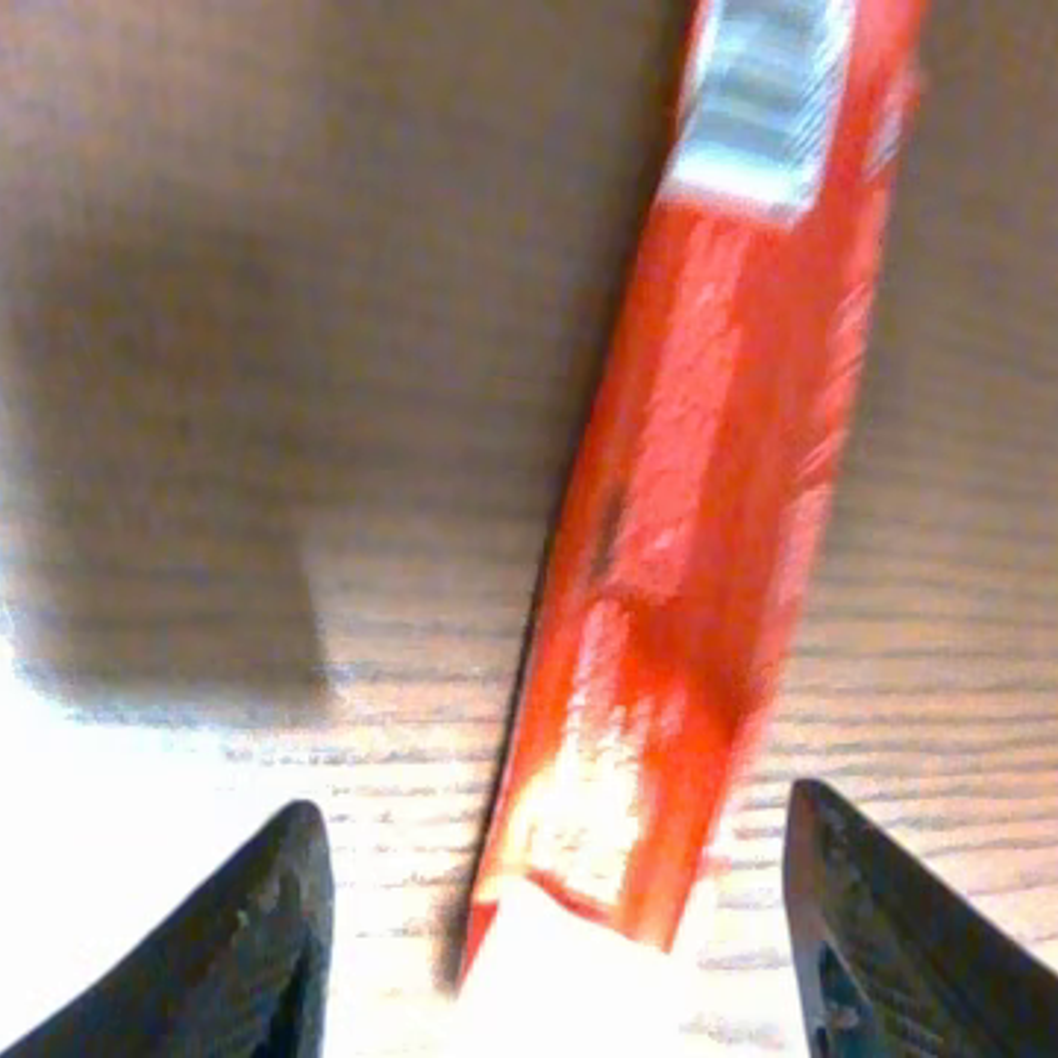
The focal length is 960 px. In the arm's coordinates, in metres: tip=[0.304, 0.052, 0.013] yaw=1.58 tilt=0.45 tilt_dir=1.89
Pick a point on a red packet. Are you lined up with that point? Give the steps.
Red packet: at (697, 504)
Spot straight below the gripper: (443, 748)
Gap right in the image ~ 0.024 m
Gap up in the image ~ 0.033 m
Image right, in the arm's axes = (cos(yaw), sin(yaw)) = (cos(1.58), sin(1.58)) = (-0.009, 1.000)
Image up, in the arm's axes = (-sin(yaw), cos(yaw)) = (-1.000, -0.009)
Move = gap right * image right + gap up * image up = 0.024 * (-0.009, 1.000) + 0.033 * (-1.000, -0.009) = (-0.033, 0.024) m
New position = tip + move = (0.304, 0.052) + (-0.033, 0.024) = (0.271, 0.076) m
Distance to move = sqrt((-0.033)**2 + 0.024**2) = 0.041 m
Lined up (within 0.02 m)? 0.041 >= 0.02, so no
